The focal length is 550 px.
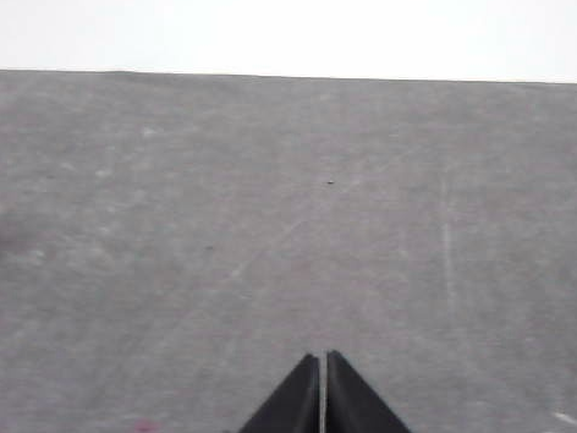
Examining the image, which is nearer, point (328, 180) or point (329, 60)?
point (328, 180)

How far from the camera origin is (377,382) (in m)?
0.270

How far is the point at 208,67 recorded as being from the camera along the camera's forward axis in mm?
689

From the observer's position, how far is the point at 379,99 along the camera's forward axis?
62.8 centimetres

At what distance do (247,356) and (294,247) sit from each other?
10.5 centimetres

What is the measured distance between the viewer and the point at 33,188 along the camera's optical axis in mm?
442

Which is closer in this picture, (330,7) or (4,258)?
(4,258)

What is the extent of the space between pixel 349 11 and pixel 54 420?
1.784 ft

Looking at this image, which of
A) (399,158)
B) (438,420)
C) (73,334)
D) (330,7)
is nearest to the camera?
(438,420)

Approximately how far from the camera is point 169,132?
540 mm

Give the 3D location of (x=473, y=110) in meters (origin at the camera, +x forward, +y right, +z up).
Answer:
(0.601, 0.203, 0.116)

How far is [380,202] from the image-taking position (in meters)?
0.425

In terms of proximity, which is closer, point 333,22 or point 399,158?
point 399,158

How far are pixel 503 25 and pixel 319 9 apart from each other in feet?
0.707

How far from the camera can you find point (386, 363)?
0.919 ft

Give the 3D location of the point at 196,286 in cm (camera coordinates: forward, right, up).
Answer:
(33.6, -5.6, -4.3)

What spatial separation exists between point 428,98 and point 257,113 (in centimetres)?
20.1

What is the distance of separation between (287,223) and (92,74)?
41.5cm

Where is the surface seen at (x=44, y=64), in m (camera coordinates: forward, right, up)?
(0.696, -0.292, 0.183)

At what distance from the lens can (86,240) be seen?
0.380 m

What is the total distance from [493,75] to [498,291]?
1.404 ft

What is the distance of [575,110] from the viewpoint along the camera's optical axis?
606 mm

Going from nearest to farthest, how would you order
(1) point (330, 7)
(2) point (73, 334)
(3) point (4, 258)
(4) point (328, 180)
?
(2) point (73, 334) → (3) point (4, 258) → (4) point (328, 180) → (1) point (330, 7)
